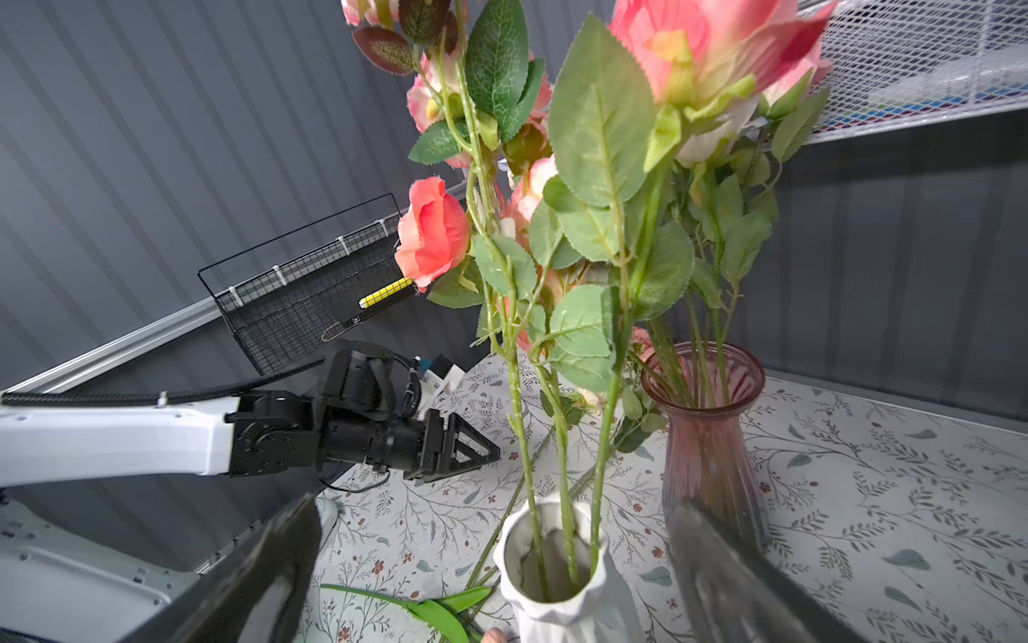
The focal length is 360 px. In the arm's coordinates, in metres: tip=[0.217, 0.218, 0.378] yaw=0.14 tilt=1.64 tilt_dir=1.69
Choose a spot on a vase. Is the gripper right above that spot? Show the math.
Vase: pixel (594, 614)
Going straight down, the gripper lands: below the image
Gap right in the image ≈ 0.013 m
Gap up in the image ≈ 0.056 m
Image right, in the arm's axes = (cos(yaw), sin(yaw)) = (cos(0.14), sin(0.14)) = (0.990, 0.140)
Image up, in the arm's axes = (-sin(yaw), cos(yaw)) = (-0.140, 0.990)
Move = gap right * image right + gap up * image up = 0.013 * (0.990, 0.140) + 0.056 * (-0.140, 0.990) = (0.005, 0.057) m
Target = tip + move = (0.217, 0.218) + (0.005, 0.057) = (0.222, 0.275) m
Length of the move = sqrt(0.005^2 + 0.057^2) = 0.057 m
Lined up (within 0.02 m)? 0.057 >= 0.02, so no
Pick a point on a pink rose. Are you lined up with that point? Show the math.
Pink rose: pixel (433, 231)
Going straight down, the gripper lands: below the image
Gap right in the image ≈ -0.027 m
Gap up in the image ≈ 0.186 m
Image right, in the arm's axes = (cos(yaw), sin(yaw)) = (cos(0.14), sin(0.14)) = (0.990, 0.140)
Image up, in the arm's axes = (-sin(yaw), cos(yaw)) = (-0.140, 0.990)
Move = gap right * image right + gap up * image up = -0.027 * (0.990, 0.140) + 0.186 * (-0.140, 0.990) = (-0.053, 0.180) m
Target = tip + move = (0.217, 0.218) + (-0.053, 0.180) = (0.164, 0.398) m
Length of the move = sqrt((-0.053)^2 + 0.180^2) = 0.188 m
Lined up (within 0.02 m)? 0.188 >= 0.02, so no
